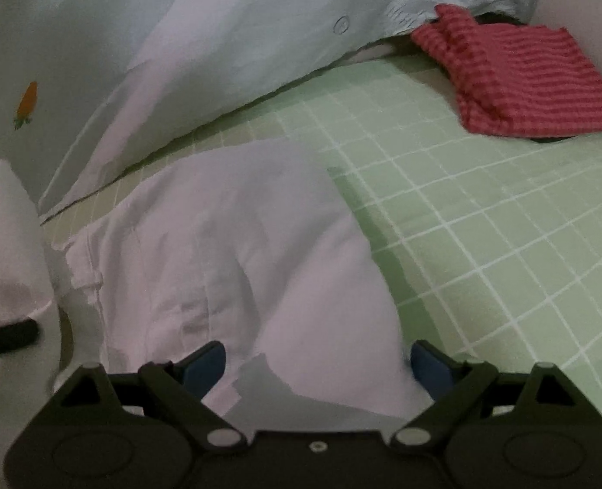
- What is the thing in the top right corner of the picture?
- It is a folded red cloth with a striped or checked pattern.
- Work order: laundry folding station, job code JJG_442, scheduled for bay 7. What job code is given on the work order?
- JJG_442
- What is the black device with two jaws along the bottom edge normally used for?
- It is a gripper, used for grasping and picking up objects.
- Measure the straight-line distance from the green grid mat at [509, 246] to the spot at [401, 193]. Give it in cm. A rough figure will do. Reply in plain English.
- 10 cm or so.
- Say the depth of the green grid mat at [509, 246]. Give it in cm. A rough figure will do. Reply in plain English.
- It's 21 cm away.
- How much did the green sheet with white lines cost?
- Can't tell from the photo.
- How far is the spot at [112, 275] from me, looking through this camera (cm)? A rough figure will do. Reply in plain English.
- 19 cm from the camera.
